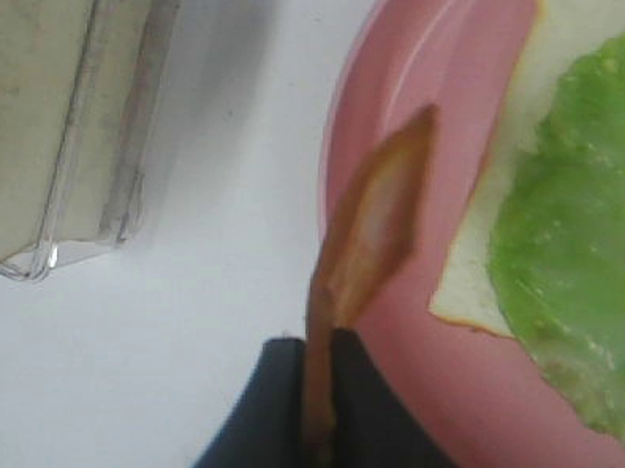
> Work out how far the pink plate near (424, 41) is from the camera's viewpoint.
0.250m.
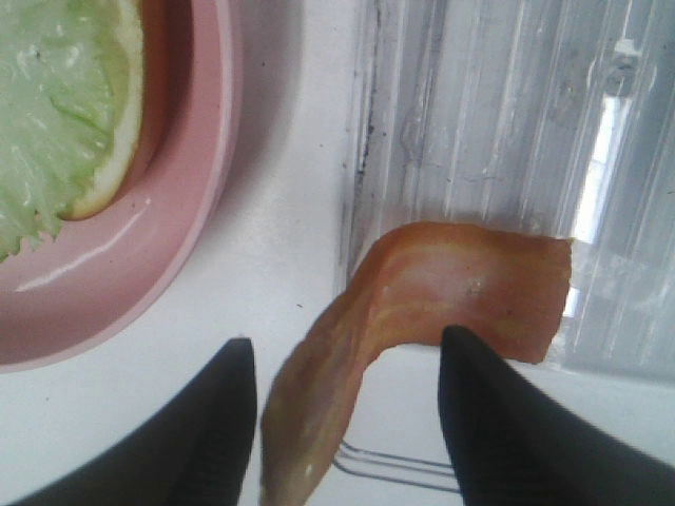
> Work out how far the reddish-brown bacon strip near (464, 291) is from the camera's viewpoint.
0.162m.
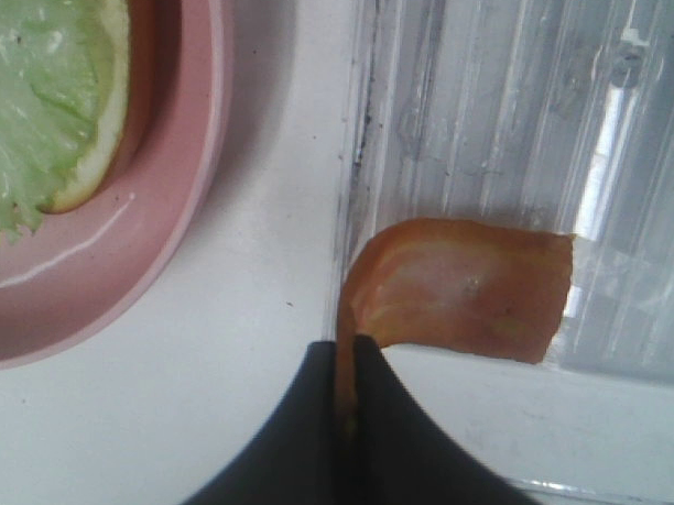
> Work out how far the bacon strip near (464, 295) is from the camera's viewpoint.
0.160m.
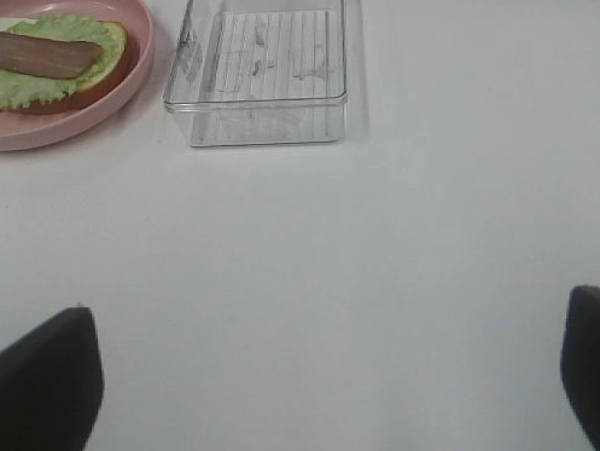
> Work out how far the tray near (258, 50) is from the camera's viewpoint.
0.525m.
